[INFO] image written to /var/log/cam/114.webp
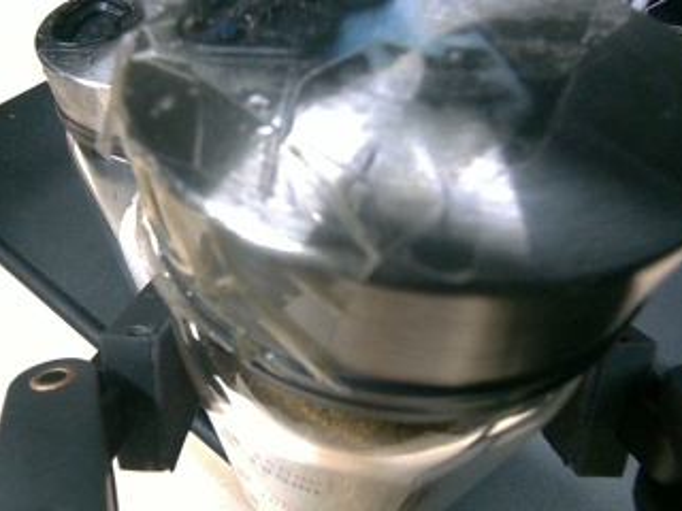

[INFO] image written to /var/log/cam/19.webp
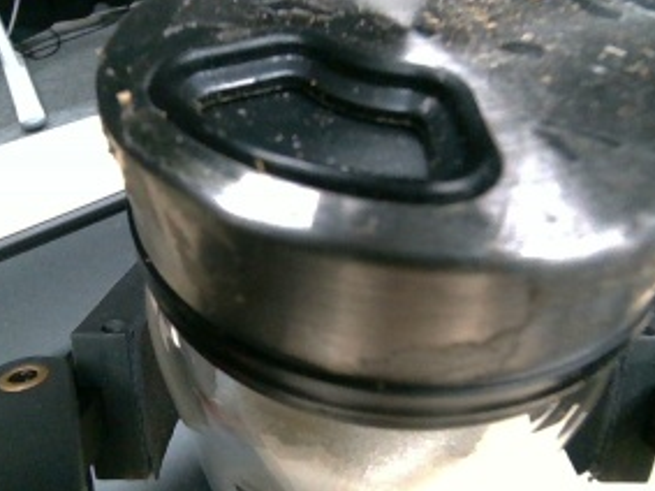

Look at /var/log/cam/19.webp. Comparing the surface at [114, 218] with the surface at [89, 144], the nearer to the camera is the surface at [114, 218].
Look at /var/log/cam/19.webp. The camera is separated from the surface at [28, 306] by 214 mm.
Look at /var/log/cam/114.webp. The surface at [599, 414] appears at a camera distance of 77 mm.
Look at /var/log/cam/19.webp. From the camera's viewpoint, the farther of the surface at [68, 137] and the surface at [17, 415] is the surface at [68, 137].
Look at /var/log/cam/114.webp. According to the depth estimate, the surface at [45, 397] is 60 mm from the camera.
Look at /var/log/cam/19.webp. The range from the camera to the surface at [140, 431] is 75 mm.
